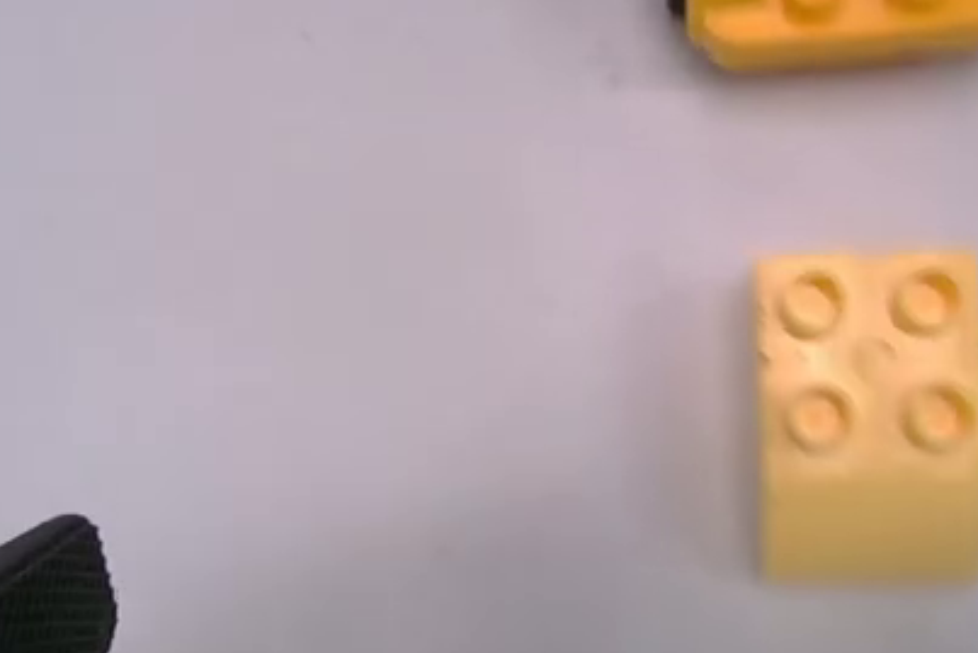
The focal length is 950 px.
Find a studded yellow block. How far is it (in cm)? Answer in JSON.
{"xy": [874, 367], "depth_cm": 13.3}
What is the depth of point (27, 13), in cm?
18.8
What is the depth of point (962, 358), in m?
0.131
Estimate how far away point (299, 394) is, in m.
0.162
